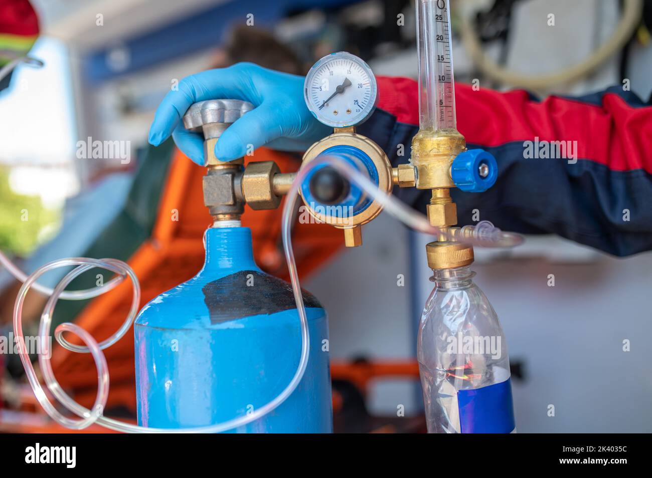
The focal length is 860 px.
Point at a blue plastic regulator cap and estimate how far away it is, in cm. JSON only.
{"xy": [474, 171], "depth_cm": 60.0}
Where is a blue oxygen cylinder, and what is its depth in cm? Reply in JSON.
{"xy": [230, 348], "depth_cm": 60.2}
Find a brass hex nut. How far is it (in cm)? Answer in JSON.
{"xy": [260, 185], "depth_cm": 65.1}
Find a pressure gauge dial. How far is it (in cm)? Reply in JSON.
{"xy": [341, 90], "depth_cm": 65.1}
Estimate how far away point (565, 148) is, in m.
0.807
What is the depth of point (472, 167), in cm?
59.8
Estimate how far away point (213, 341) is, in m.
0.603
